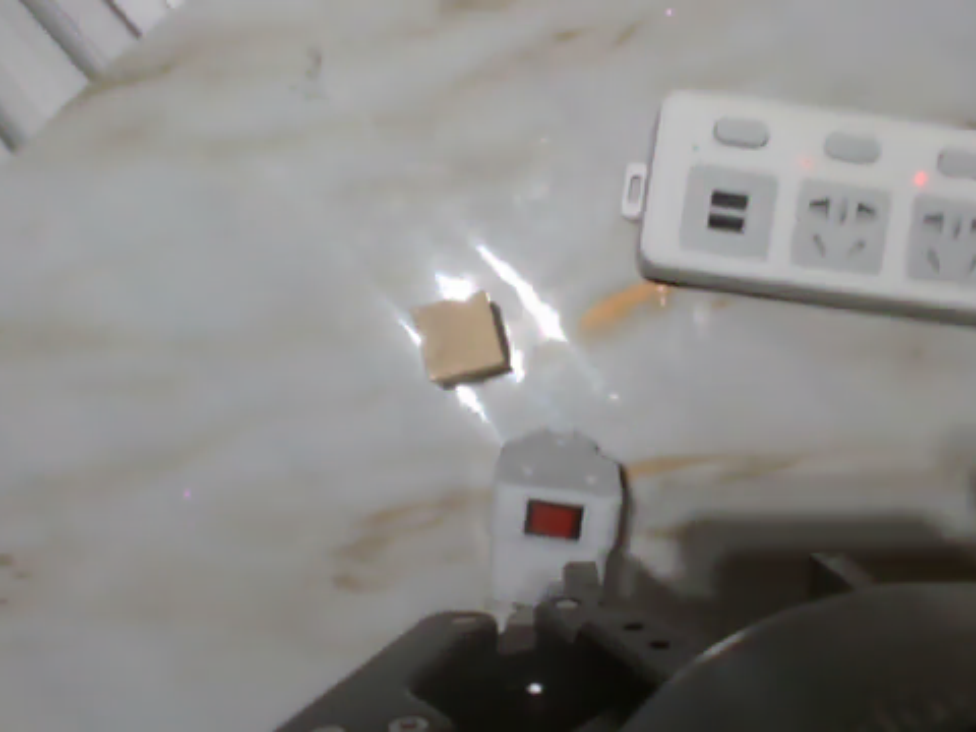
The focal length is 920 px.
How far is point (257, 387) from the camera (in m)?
0.382
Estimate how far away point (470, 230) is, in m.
0.382
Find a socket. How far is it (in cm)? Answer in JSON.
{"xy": [842, 214], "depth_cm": 34.6}
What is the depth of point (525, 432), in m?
0.376
